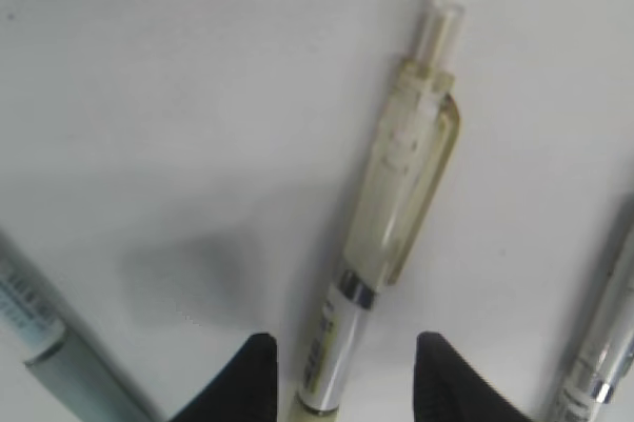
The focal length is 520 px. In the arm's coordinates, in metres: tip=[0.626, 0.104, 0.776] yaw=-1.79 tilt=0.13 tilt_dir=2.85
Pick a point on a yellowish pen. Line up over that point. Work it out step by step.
Yellowish pen: pixel (369, 285)
Spot straight below the gripper: (347, 363)
Gap right in the picture ~ 0.004 m
Gap up in the picture ~ 0.022 m
Picture right, in the arm's axes = (cos(yaw), sin(yaw)) = (cos(-1.79), sin(-1.79)) = (-0.217, -0.976)
Picture up, in the arm's axes = (-sin(yaw), cos(yaw)) = (0.976, -0.217)
Move = gap right * picture right + gap up * picture up = 0.004 * (-0.217, -0.976) + 0.022 * (0.976, -0.217) = (0.021, -0.009) m
Target = tip + move = (0.626, 0.104) + (0.021, -0.009) = (0.647, 0.095) m
Length of the move = sqrt(0.021**2 + (-0.009)**2) = 0.023 m
Lined up to begin with (within 0.02 m)? 0.023 >= 0.02, so no
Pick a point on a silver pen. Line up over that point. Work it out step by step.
Silver pen: pixel (616, 327)
Spot straight below the gripper: (347, 363)
Gap right in the picture ~ 0.063 m
Gap up in the picture ~ 0.009 m
Picture right, in the arm's axes = (cos(yaw), sin(yaw)) = (cos(-1.79), sin(-1.79)) = (-0.217, -0.976)
Picture up, in the arm's axes = (-sin(yaw), cos(yaw)) = (0.976, -0.217)
Move = gap right * picture right + gap up * picture up = 0.063 * (-0.217, -0.976) + 0.009 * (0.976, -0.217) = (-0.005, -0.063) m
Target = tip + move = (0.626, 0.104) + (-0.005, -0.063) = (0.621, 0.041) m
Length of the move = sqrt((-0.005)**2 + (-0.063)**2) = 0.063 m
Lined up to begin with (within 0.02 m)? 0.063 >= 0.02, so no
